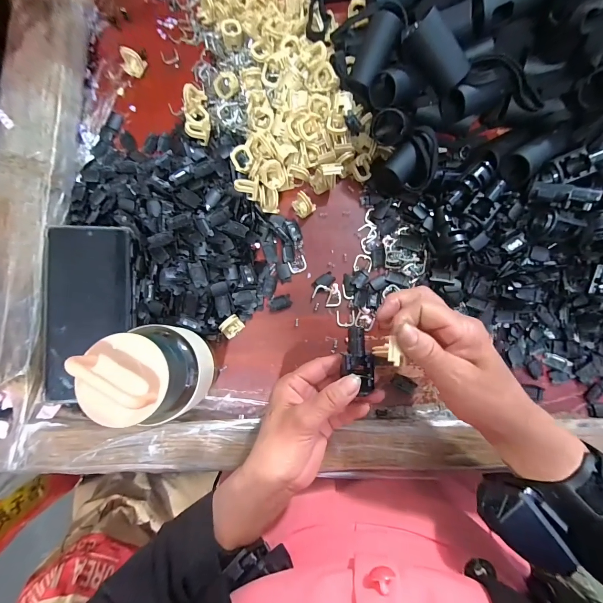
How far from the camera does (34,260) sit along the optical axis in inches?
11.22

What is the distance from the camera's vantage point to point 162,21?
35.6cm

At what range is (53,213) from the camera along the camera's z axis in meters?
0.295

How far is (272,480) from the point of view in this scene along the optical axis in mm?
220

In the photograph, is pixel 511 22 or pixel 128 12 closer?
pixel 511 22

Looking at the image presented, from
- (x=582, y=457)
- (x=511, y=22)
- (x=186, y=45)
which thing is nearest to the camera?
(x=582, y=457)

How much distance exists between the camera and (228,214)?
0.300m

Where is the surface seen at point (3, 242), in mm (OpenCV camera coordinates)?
(-281, -55, 287)

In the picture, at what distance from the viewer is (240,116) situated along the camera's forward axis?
0.328 metres

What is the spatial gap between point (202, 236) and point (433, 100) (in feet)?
0.896

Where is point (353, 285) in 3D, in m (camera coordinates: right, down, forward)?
(0.054, -0.017, 0.317)

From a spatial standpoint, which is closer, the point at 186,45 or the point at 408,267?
the point at 408,267

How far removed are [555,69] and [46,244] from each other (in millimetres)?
509

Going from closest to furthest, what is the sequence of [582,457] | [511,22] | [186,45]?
[582,457]
[511,22]
[186,45]

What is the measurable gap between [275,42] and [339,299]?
0.279m

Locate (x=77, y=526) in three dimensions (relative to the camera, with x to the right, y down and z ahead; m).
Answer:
(-0.504, 0.506, 0.684)

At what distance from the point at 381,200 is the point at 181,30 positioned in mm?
306

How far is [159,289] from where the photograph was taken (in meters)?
0.291

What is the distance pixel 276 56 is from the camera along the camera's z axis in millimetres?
315

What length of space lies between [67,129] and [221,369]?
0.955 ft

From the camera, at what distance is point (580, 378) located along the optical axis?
1.004 feet

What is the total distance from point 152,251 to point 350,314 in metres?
0.202

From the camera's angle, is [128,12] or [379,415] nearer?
[379,415]
